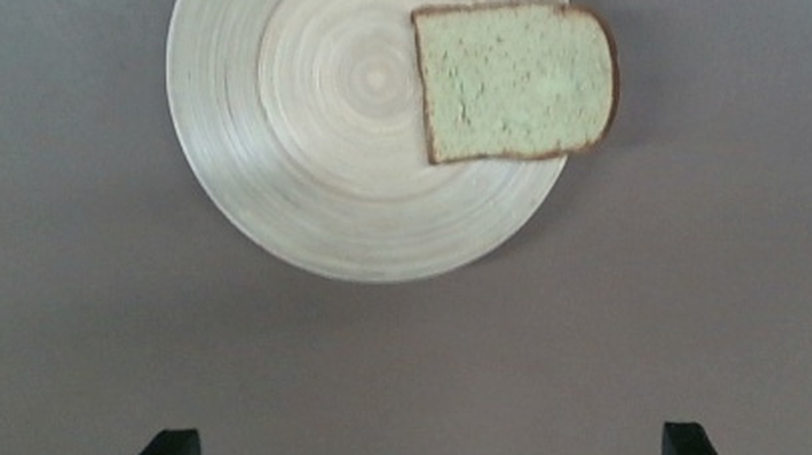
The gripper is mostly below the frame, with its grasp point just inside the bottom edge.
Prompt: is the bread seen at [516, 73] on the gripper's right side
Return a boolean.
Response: True

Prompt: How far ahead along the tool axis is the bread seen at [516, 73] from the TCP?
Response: About 38.5 centimetres.

